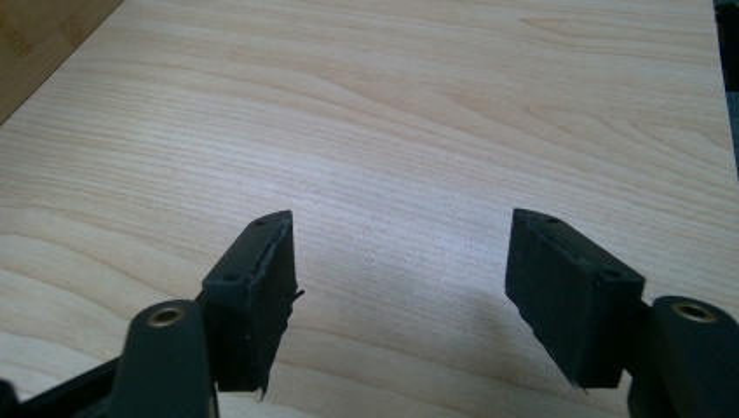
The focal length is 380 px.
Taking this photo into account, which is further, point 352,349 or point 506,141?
point 506,141

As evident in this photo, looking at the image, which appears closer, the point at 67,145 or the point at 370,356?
the point at 370,356

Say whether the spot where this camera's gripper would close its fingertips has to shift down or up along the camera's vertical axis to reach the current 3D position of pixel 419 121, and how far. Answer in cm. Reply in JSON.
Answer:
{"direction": "up", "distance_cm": 4.3}

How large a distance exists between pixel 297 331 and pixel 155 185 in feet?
0.29

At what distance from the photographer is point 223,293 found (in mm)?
65

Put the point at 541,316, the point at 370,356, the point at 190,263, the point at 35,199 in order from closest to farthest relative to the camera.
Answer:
1. the point at 541,316
2. the point at 370,356
3. the point at 190,263
4. the point at 35,199

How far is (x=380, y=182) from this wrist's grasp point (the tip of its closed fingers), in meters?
0.04

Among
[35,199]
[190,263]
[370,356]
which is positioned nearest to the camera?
[370,356]

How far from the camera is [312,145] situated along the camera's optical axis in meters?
0.16

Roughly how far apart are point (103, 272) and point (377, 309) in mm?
101

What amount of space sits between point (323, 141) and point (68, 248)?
10.6 cm

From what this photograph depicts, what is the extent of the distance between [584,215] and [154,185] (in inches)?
6.48

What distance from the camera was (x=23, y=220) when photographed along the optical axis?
0.501ft

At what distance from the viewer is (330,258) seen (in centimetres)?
13.2

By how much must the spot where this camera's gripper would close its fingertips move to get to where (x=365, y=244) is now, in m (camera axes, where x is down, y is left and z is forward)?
(0.006, 0.010, 0.020)

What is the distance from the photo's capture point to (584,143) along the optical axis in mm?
144

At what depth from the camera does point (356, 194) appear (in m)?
0.14

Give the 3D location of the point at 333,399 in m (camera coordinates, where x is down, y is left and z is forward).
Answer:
(0.056, 0.010, 0.110)

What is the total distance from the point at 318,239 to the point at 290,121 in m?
0.06

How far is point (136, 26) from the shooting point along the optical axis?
8.21 inches

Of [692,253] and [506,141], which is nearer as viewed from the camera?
[692,253]

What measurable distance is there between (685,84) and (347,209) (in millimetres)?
146

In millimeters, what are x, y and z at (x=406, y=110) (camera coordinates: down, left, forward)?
(-42, -16, 160)

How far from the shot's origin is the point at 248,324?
65 millimetres

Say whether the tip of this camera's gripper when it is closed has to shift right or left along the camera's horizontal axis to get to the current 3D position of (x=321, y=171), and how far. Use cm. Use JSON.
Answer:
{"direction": "left", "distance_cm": 2.7}

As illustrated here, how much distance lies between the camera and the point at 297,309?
0.408ft

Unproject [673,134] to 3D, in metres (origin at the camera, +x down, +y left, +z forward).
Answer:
(-0.028, -0.115, 0.142)
